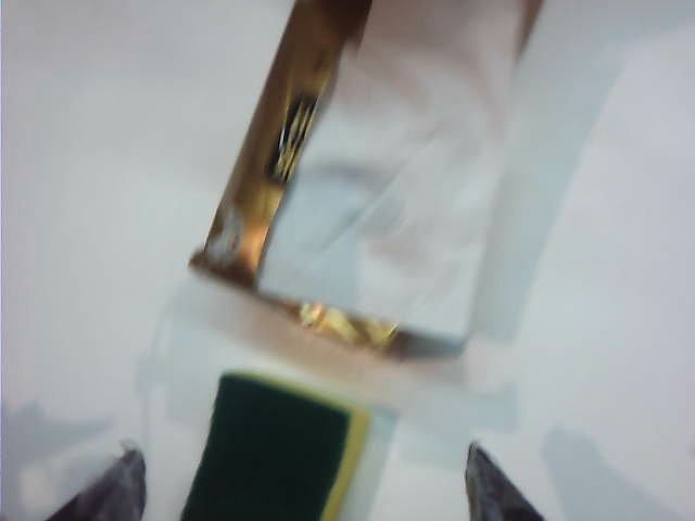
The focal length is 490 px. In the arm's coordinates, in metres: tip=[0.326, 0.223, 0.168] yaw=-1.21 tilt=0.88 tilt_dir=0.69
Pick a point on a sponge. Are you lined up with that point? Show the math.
Sponge: pixel (283, 447)
Where the gripper would land if it went straight down: (454, 420)
Offset right in the image: about -0.072 m
Offset up in the image: about -0.012 m
Image right, in the arm's axes = (cos(yaw), sin(yaw)) = (cos(-1.21), sin(-1.21)) = (0.353, -0.936)
Image up, in the arm's axes = (-sin(yaw), cos(yaw)) = (0.936, 0.353)
Move = offset right * image right + offset up * image up = -0.072 * (0.353, -0.936) + (-0.012) * (0.936, 0.353) = (-0.037, 0.063) m
Target = tip + move = (0.326, 0.223) + (-0.037, 0.063) = (0.289, 0.286) m
Length of the move = sqrt((-0.037)^2 + 0.063^2) = 0.073 m
Lined up (within 0.02 m)? 0.073 >= 0.02, so no
